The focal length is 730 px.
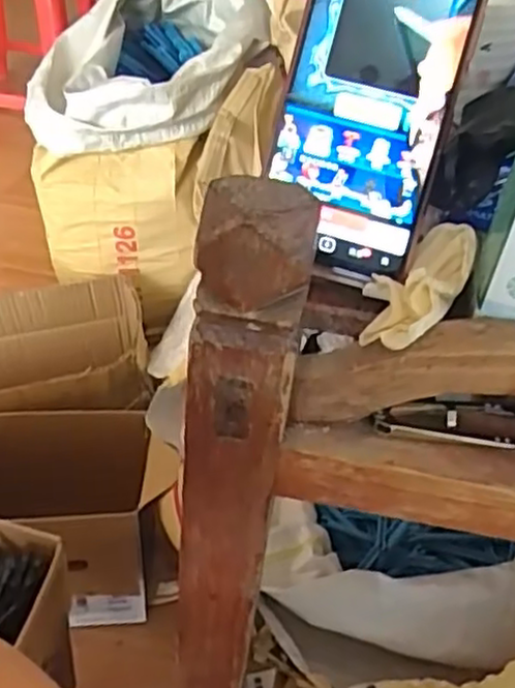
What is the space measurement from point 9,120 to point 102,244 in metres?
1.102

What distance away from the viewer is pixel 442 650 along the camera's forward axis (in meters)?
0.513

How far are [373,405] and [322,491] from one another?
5.4 cm

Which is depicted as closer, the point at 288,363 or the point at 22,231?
the point at 288,363

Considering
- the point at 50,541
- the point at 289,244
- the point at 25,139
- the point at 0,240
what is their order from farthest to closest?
1. the point at 25,139
2. the point at 0,240
3. the point at 50,541
4. the point at 289,244

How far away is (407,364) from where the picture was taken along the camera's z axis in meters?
0.308

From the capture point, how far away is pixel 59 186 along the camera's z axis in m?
1.042

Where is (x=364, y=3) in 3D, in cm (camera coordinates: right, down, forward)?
(4.8, -15.4, 31.3)

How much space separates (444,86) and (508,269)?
0.291 feet

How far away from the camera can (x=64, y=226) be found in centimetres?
106.6

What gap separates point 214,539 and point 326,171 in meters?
0.199

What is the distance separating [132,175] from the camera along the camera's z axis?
3.341 ft

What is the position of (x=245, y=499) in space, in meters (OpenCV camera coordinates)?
(-0.005, 0.075, 0.364)

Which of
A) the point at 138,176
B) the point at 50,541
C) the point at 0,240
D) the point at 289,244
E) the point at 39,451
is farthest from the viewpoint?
the point at 0,240

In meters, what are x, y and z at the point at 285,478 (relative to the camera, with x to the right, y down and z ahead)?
(0.014, 0.063, 0.350)

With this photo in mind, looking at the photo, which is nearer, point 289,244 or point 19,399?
point 289,244

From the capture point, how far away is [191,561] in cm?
41.7

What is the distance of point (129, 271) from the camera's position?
1.107 m

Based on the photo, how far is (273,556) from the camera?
547 mm

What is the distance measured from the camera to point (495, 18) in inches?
15.29

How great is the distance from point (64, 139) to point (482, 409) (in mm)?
795

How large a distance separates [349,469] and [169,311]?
84.3 cm

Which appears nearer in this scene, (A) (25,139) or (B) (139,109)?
(B) (139,109)
